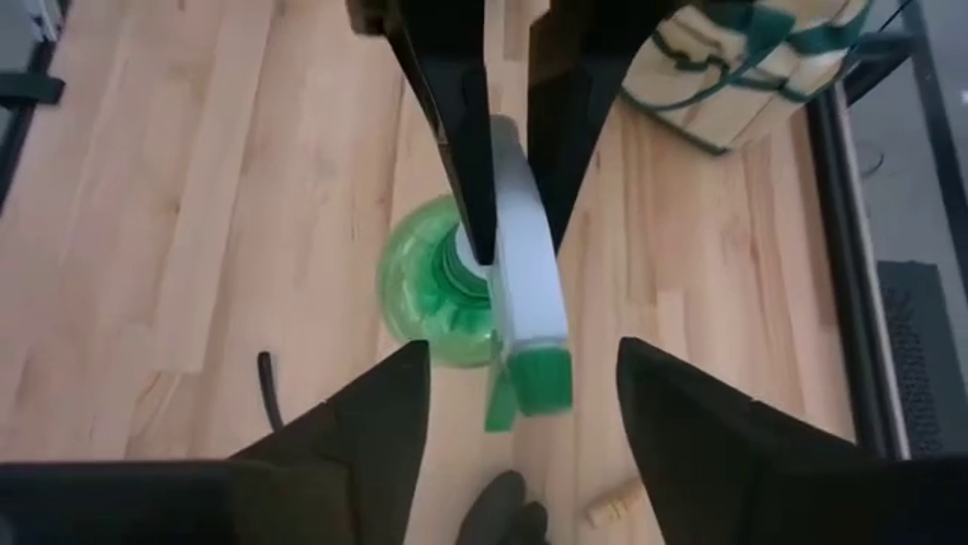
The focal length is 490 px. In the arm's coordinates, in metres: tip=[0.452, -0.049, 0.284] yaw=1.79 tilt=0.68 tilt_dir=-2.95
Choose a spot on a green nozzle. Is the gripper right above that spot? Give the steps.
Green nozzle: pixel (539, 377)
Spot straight below the gripper: (525, 360)
Gap right in the picture ~ 0.003 m
Gap up in the picture ~ -0.004 m
Picture right, in the arm's axes = (cos(yaw), sin(yaw)) = (cos(1.79), sin(1.79)) = (-0.217, 0.976)
Picture up, in the arm's axes = (-sin(yaw), cos(yaw)) = (-0.976, -0.217)
Move = gap right * picture right + gap up * picture up = 0.003 * (-0.217, 0.976) + (-0.004) * (-0.976, -0.217) = (0.003, 0.004) m
Goal = tip + move = (0.452, -0.049) + (0.003, 0.004) = (0.455, -0.045) m
Distance to move = sqrt(0.003**2 + 0.004**2) = 0.005 m
Lined up (within 0.02 m)? 0.005 < 0.02, so yes
